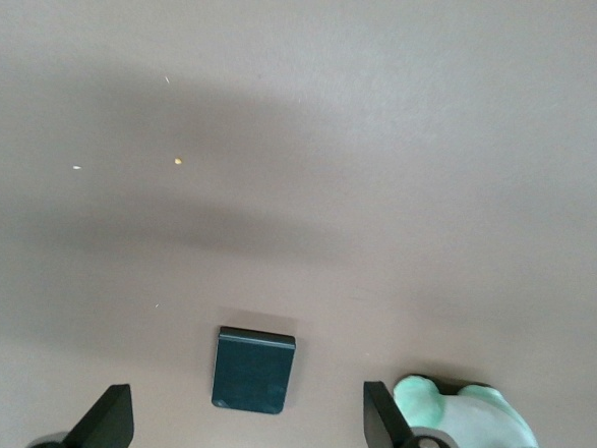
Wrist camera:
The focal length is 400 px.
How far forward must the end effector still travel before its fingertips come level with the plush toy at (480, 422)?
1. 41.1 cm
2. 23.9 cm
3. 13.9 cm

3

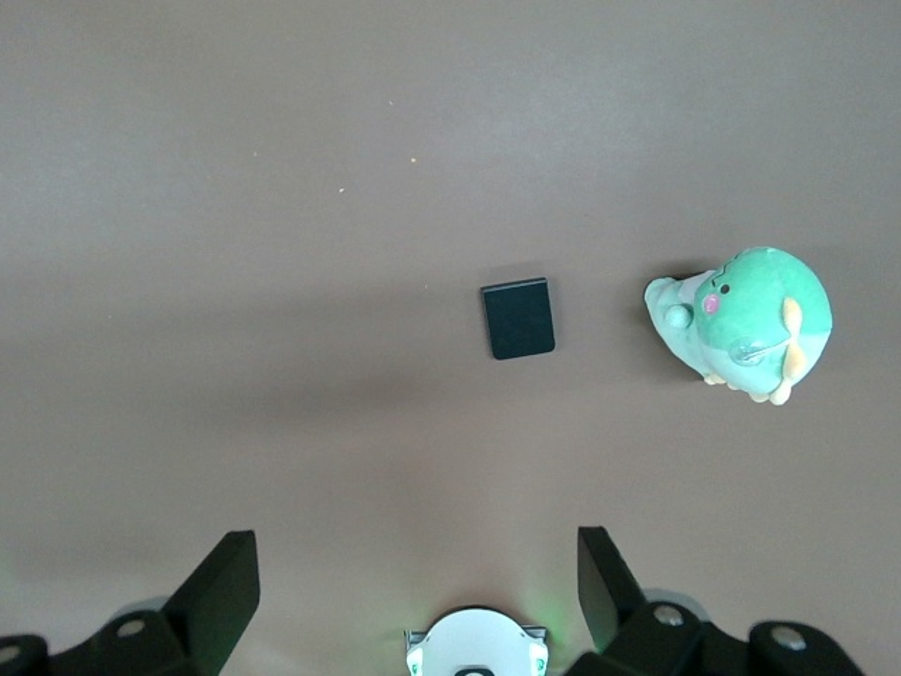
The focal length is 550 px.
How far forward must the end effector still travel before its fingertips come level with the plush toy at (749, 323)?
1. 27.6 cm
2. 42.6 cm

1

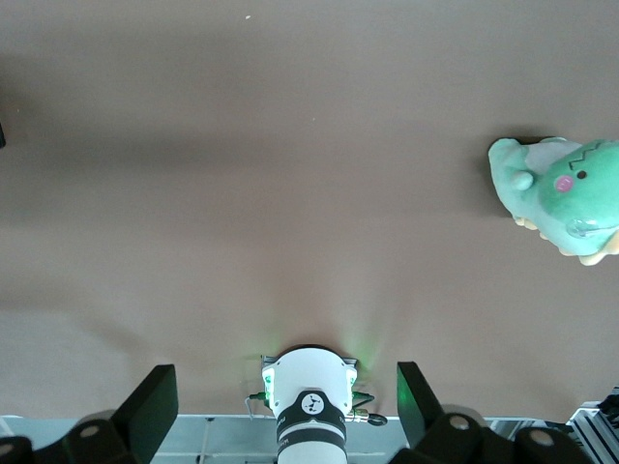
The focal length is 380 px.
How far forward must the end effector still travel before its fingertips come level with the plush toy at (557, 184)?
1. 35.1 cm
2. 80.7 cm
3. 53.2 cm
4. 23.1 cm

4

